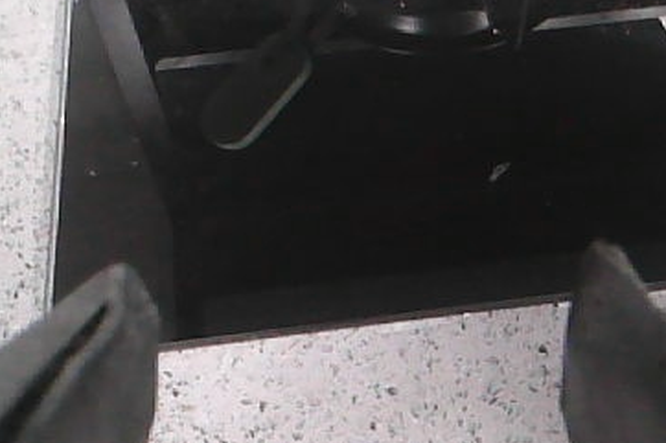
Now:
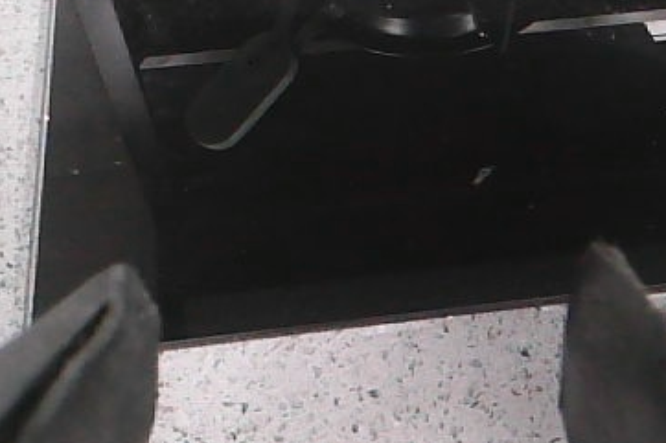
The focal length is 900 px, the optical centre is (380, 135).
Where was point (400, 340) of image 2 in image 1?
[417, 338]
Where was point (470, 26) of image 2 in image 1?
[483, 24]
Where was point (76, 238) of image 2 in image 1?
[94, 238]
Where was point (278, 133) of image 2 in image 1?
[293, 132]
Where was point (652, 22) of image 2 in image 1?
out of view
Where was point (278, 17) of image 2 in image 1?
[292, 17]
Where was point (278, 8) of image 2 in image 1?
[292, 7]
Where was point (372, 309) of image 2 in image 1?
[389, 307]
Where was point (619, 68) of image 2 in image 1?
[634, 64]
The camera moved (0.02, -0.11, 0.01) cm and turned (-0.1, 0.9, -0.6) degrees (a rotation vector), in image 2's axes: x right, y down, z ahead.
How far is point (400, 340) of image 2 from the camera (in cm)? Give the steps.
Same point in image 1: (417, 338)
Lens distortion: small
With the camera's turn undone = (417, 338) rotated by (0.1, -0.9, 0.6) degrees = (401, 337)
Disparity in y = 337 - 340 = -3 px, too small to triangulate
Estimated depth ~ 27.5 cm
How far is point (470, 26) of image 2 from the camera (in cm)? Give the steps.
Same point in image 1: (483, 24)
Lens distortion: small
With the camera's turn undone = (483, 24) rotated by (0.1, -0.9, 0.6) degrees = (470, 24)
Disparity in y = 24 - 26 = -2 px, too small to triangulate
Estimated depth ~ 34.1 cm
